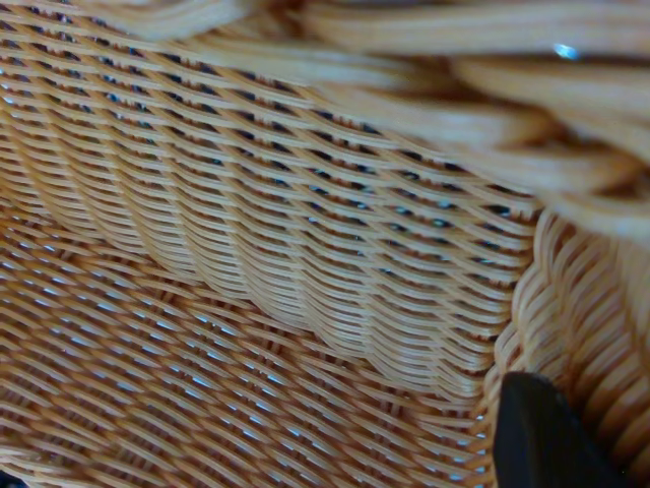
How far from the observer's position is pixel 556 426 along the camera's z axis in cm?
10.1

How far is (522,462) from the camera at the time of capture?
3.77 inches

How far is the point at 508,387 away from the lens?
0.388 ft

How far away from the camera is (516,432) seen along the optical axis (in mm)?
106
